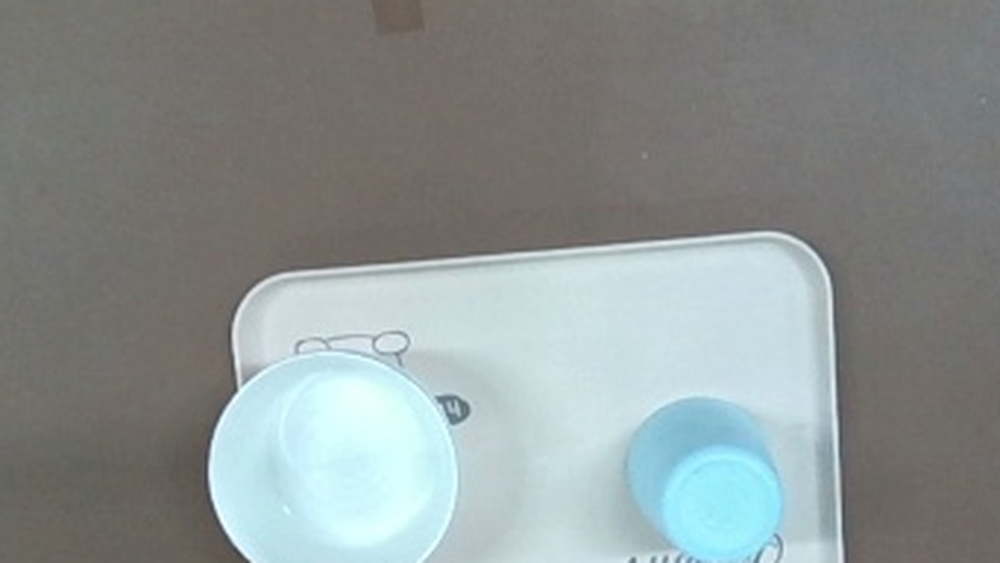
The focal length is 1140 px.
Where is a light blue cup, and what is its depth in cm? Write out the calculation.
Pixel: (699, 467)
Edge pixels: (639, 506), (769, 459)
Size in the image = sqrt((769 - 639)^2 + (506 - 459)^2) = 138 px
Actual size ≈ 6.6 cm
Distance = focal length * actual size / size in the image = 1140 * 6.6 / 138 = 54.5 cm
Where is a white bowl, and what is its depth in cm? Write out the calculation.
Pixel: (335, 453)
Edge pixels: (209, 473), (456, 473)
Size in the image = 456 - 209 = 247 px
Actual size ≈ 11.9 cm
Distance = focal length * actual size / size in the image = 1140 * 11.9 / 247 = 54.9 cm
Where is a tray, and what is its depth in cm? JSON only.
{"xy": [543, 350], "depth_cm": 58.6}
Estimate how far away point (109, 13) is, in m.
0.56
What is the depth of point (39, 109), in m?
0.57
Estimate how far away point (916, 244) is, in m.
0.58
